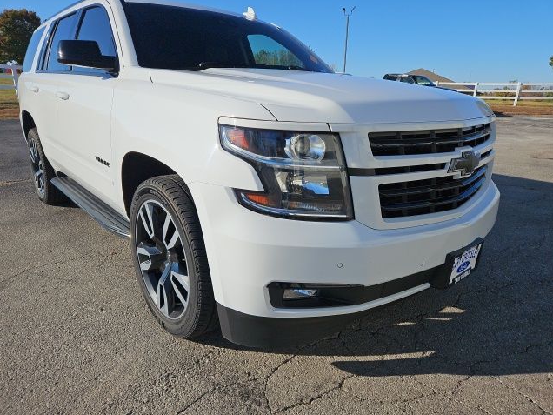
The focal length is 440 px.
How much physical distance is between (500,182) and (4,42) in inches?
2106

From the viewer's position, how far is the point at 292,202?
182cm

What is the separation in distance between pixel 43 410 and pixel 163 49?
2.26 meters

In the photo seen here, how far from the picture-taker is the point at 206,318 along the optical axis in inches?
86.0

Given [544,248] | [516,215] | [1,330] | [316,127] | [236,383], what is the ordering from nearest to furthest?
[316,127]
[236,383]
[1,330]
[544,248]
[516,215]

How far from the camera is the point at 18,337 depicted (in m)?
2.46

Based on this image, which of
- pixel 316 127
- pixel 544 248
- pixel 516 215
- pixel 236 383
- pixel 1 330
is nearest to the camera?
pixel 316 127

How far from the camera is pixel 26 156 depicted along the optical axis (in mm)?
8233

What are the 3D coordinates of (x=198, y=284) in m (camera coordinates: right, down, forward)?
(-0.37, 0.36, 2.09)

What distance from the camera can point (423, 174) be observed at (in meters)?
2.01

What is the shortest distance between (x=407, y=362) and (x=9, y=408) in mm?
1905

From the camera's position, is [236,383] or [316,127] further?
[236,383]

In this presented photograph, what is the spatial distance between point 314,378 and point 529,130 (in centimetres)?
1600

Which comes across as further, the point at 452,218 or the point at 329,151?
the point at 452,218

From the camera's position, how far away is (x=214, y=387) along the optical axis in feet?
6.90

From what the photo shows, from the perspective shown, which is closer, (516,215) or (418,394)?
(418,394)

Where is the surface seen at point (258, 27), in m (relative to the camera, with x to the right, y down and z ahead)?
(-0.16, -1.58, 3.86)

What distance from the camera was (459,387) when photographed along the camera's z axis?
2.13 metres

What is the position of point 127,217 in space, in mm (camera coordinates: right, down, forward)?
(-1021, 71, 3008)

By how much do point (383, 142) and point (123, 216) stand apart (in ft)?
6.65

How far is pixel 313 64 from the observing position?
3.74 meters

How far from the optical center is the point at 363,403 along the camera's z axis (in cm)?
202

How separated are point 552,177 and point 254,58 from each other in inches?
228
